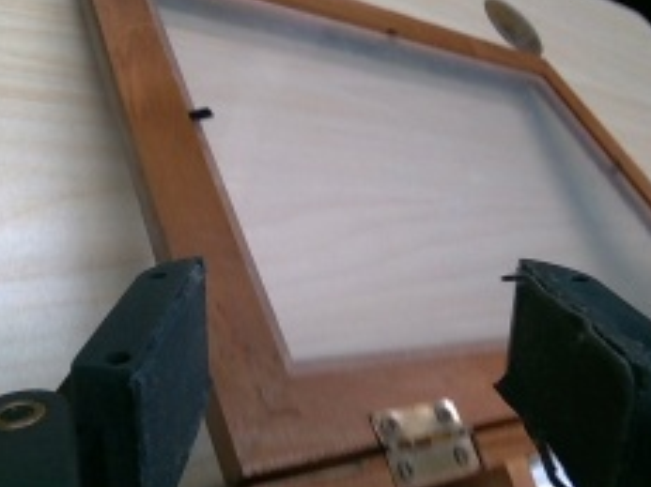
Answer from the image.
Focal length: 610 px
Between the surface at (x=455, y=111) and the brass hinge at pixel (x=426, y=440), the distance is 21 cm.
Taking depth into account, the surface at (x=350, y=471) and the surface at (x=505, y=35) are 34 cm apart.
The surface at (x=364, y=57) has a depth from the camera of 29 cm.
From the lens, the surface at (x=133, y=451) is about 7 cm away.
Looking at the brass hinge at pixel (x=426, y=440) and the surface at (x=131, y=403), what sits nearer the lens is the surface at (x=131, y=403).
The distance between the lens and the surface at (x=350, y=471) is 11 cm.
Relative to the camera, the surface at (x=455, y=111) sits at a depth of 30 cm.
